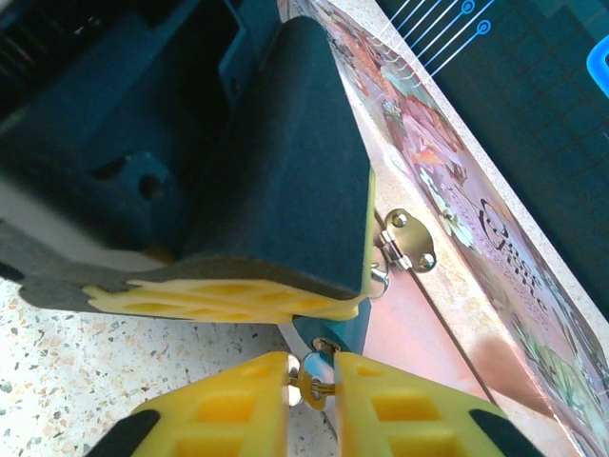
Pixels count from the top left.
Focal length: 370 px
[request] Depth of the surface at (355, 88) from the viewer in centimeters?
[reply] 13.8 centimetres.
[request] depth of the key seen at (316, 384)
In centimeters, please.
[reply] 9.3 centimetres.
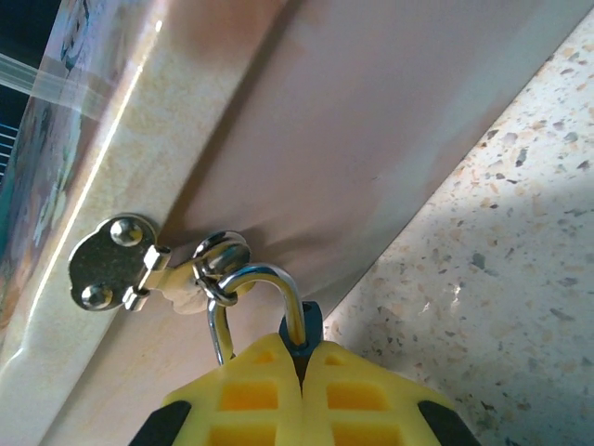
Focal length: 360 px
[request] Depth of the pink tin box seen at (371, 111) from the viewer in centimeters?
[reply] 8.2 centimetres.
[request] depth of the surface at (405, 167)
In centimeters, please.
[reply] 9.6 centimetres.
